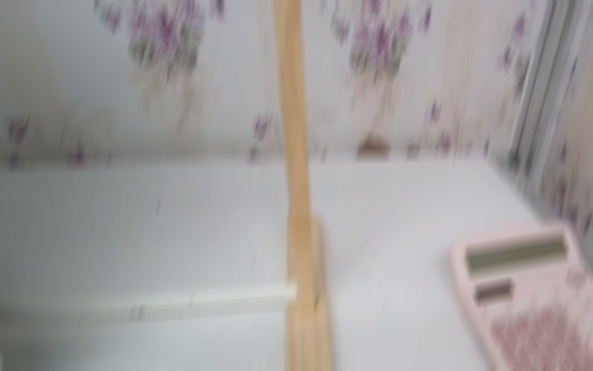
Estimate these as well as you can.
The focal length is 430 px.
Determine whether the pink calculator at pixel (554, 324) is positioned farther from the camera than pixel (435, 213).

No.

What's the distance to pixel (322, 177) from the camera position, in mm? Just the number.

491

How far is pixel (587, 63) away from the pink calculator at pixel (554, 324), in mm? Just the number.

341

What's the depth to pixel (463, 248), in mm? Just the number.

305

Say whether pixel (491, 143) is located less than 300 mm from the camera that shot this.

No.

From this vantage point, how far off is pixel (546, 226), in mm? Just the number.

317

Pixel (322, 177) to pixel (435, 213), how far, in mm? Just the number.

134

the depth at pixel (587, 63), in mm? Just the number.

455

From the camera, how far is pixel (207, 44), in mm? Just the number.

516

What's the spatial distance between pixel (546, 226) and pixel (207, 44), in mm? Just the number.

385

